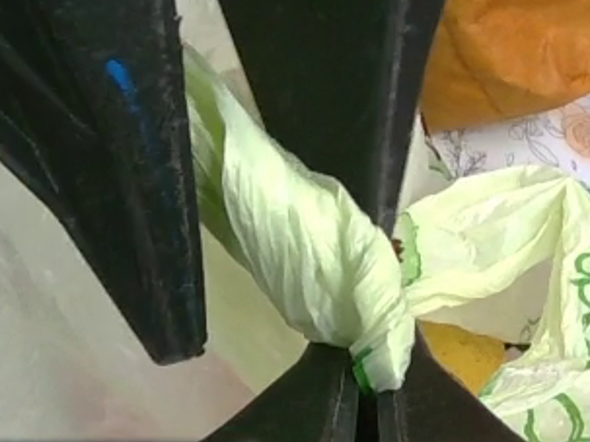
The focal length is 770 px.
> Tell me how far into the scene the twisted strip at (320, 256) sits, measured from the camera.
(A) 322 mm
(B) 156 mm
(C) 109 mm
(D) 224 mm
(C)
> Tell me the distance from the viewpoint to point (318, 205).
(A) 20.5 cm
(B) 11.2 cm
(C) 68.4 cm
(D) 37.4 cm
(B)
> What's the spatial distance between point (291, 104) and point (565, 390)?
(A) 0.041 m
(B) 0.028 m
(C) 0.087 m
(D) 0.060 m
(C)
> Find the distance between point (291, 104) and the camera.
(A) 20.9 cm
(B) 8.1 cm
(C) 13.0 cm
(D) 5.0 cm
(C)
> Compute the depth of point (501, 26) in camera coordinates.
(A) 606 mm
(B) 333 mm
(B)
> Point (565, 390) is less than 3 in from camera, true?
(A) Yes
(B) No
(B)
